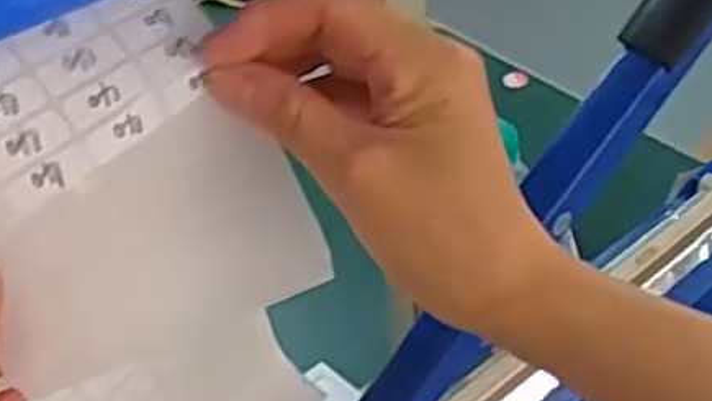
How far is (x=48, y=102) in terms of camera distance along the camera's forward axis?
30.7 centimetres

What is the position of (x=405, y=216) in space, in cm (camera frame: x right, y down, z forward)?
(1.4, 0.5, 30.6)

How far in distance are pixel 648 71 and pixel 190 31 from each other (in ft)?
0.90

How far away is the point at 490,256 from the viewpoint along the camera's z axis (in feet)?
1.00

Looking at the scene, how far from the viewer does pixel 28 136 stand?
30.6cm

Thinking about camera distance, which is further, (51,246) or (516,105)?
(516,105)

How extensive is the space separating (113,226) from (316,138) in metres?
0.07

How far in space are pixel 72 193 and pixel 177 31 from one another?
57 millimetres

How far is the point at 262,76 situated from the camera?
1.039 ft

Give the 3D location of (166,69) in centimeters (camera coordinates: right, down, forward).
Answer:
(-5.6, -3.9, 31.9)

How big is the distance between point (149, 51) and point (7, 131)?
1.81 inches

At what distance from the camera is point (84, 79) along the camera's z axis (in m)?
0.31

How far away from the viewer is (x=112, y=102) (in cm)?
31.3

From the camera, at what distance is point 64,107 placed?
309mm

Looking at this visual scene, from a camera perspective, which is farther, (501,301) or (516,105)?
(516,105)

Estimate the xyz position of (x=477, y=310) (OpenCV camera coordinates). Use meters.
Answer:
(0.036, 0.032, 0.311)

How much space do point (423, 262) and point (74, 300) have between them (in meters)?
0.11

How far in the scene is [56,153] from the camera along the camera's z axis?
12.16 inches

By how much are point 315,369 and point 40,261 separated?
455mm

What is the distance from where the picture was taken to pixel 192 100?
32.4cm
